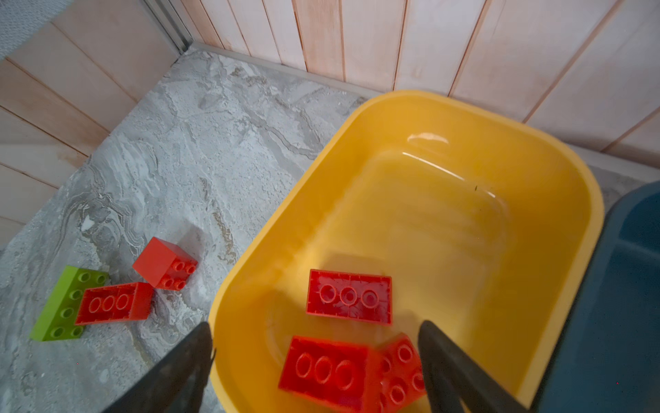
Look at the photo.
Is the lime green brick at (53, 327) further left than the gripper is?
Yes.
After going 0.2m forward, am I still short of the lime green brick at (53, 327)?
No.
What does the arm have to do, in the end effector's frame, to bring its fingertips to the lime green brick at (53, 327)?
Left by 0.250m / down by 0.107m / forward by 0.081m.
